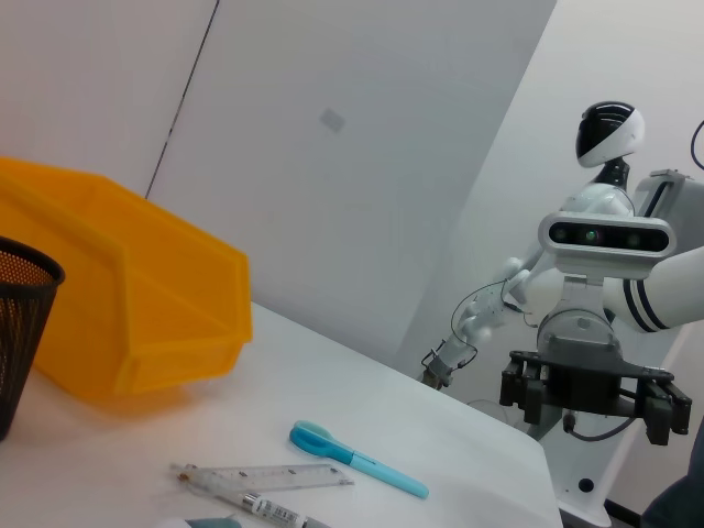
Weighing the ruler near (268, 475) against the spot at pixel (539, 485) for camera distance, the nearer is the ruler near (268, 475).
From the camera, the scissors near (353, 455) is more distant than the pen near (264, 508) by 0.12 m.
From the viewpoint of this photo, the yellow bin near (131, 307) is 0.45 m away.
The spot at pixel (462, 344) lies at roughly 2.01 m from the camera.
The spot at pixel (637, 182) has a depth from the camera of 2.39 m.
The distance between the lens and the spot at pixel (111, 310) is 0.46 m.
